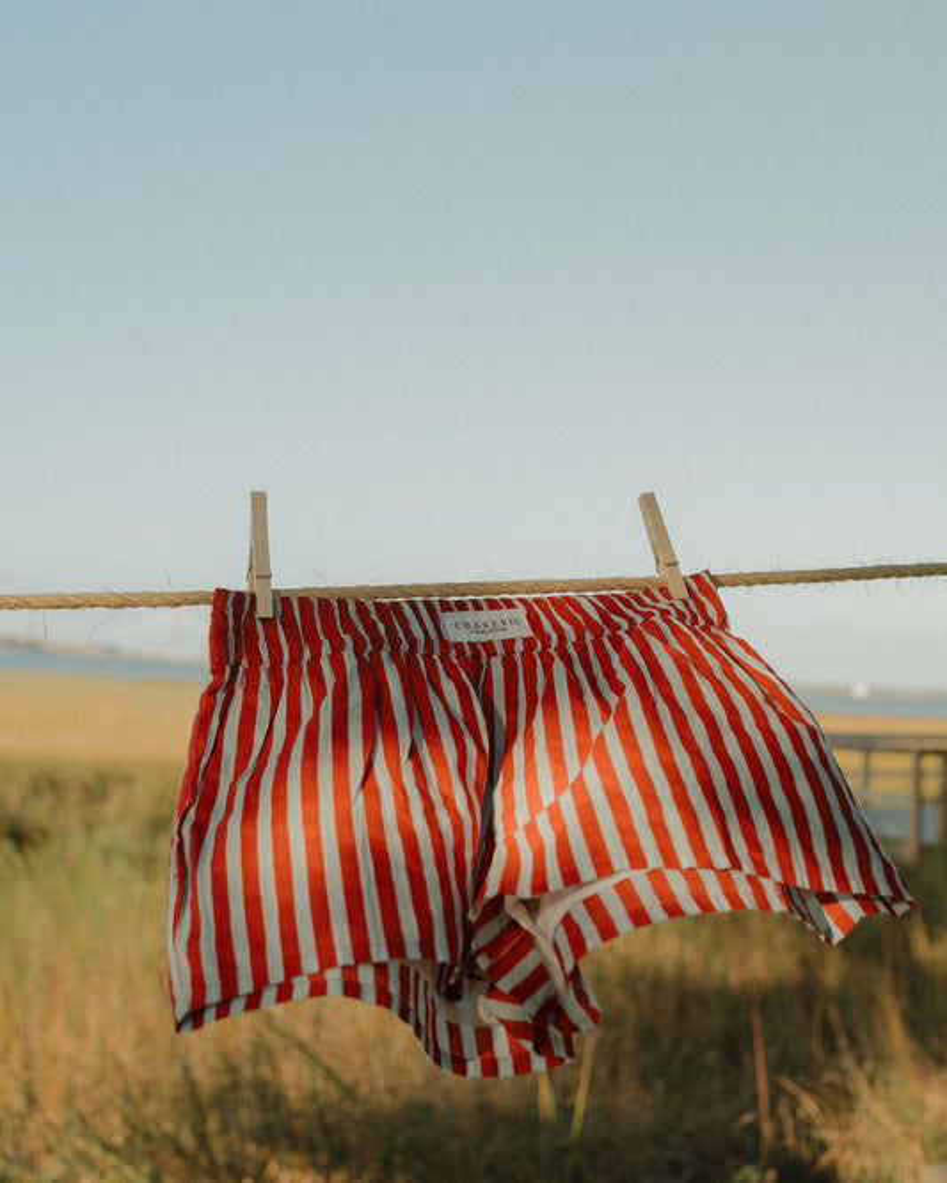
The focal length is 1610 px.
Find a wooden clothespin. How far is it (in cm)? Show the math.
Location: (260, 558)
Opposite edges: (256, 492), (263, 619)
Size in pixels = √((263 − 256)² + (619 − 492)²) = 127 px
Real size ≈ 7.4 cm
Depth = focal length × real size ÷ size in pixels = 1610 × 7.4 ÷ 127 = 93.8 cm
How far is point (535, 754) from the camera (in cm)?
91.8
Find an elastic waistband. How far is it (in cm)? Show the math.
Location: (441, 622)
Opposite edges: (210, 636), (722, 608)
Size in pixels = √((722 − 210)² + (636 − 608)²) = 513 px
Real size ≈ 31.0 cm
Depth = focal length × real size ÷ size in pixels = 1610 × 31.0 ÷ 513 = 97.3 cm
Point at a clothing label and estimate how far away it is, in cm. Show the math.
Location: (485, 624)
Opposite edges: (443, 627), (526, 622)
Size in pixels = √((526 − 443)² + (627 − 622)²) = 83 px
Real size ≈ 5.1 cm
Depth = focal length × real size ÷ size in pixels = 1610 × 5.1 ÷ 83 = 98.9 cm
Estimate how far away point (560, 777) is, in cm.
90.8
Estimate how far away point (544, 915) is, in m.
0.881
